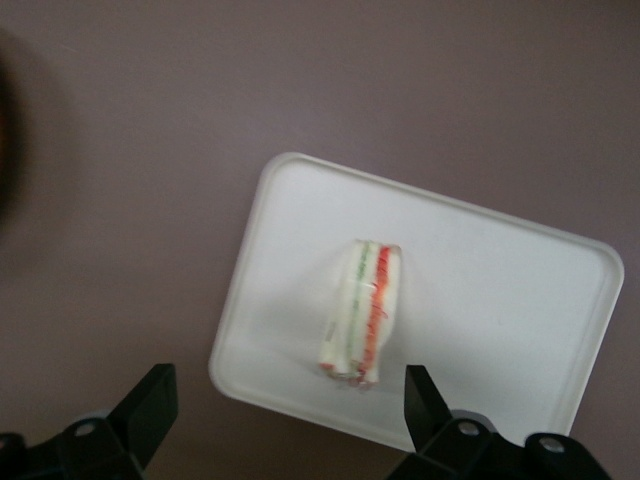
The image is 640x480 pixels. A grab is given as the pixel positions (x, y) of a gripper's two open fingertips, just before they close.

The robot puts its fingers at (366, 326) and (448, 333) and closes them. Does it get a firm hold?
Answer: No

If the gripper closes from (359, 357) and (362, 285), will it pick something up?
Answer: No

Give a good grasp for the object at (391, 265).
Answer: [[326, 296], [402, 316]]

